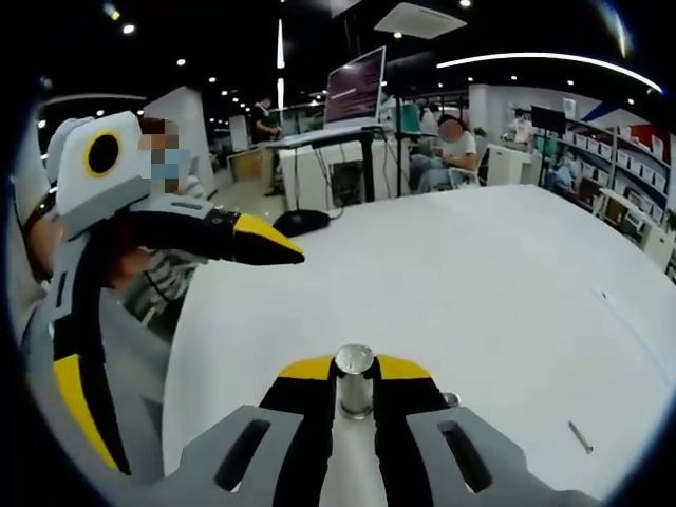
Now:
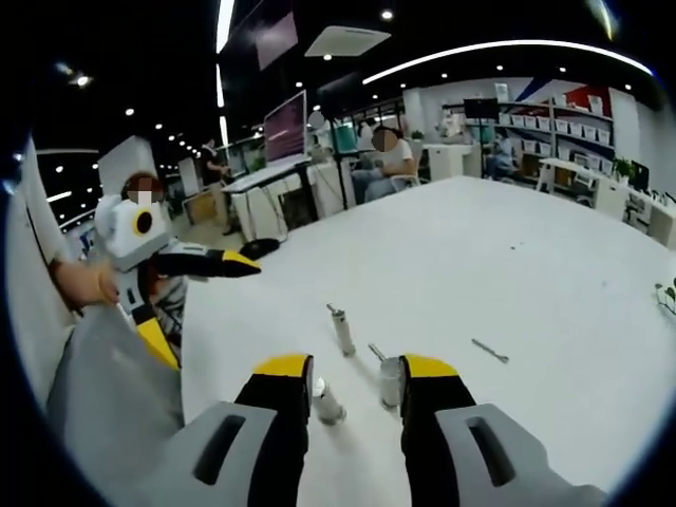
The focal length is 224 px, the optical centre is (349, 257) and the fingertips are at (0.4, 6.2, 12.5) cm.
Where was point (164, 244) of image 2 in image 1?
[141, 195]
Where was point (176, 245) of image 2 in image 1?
[161, 198]
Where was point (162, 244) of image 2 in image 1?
[136, 195]
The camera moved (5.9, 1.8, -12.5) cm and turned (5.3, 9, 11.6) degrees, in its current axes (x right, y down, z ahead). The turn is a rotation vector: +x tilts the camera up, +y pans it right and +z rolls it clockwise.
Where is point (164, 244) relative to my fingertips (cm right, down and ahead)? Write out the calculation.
Same point in image 1: (141, 195)
Lens distortion: too large to triangulate
Depth ≈ 19.9 cm
Right of the camera ≈ -22.0 cm
Down from the camera ≈ -1.6 cm
From the fingertips = (right, down, depth) − fingertips = (-22.0, -1.6, 19.9) − (0.4, 6.2, 12.5) = (-22.4, -7.8, 7.4) cm
Between the fingers? no
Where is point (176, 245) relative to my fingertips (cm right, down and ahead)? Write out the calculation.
Same point in image 1: (161, 198)
Lens distortion: large, but it mostly cancels out here
Without the rotation = (161, 198) rotated by (-5.3, -9, -11.6) degrees = (87, 260)
Parallax in x = 87 − 176 = -89 px
Pixels from centre = 87 − 349 = -262 px
Depth = (focal length × move right − pixels from centre × move ahead) / parallax = (224 × 5.9 − (-262) × (-12.5)) / (-89) = (1321.6 − 3275) / (-89) = -1953.4 / (-89) = 21.9 cm
Right of the camera ≈ -21.5 cm
Down from the camera ≈ -1.5 cm
From the fingertips = (right, down, depth) − fingertips = (-21.5, -1.5, 21.9) − (0.4, 6.2, 12.5) = (-21.9, -7.7, 9.4) cm
Between the fingers? no
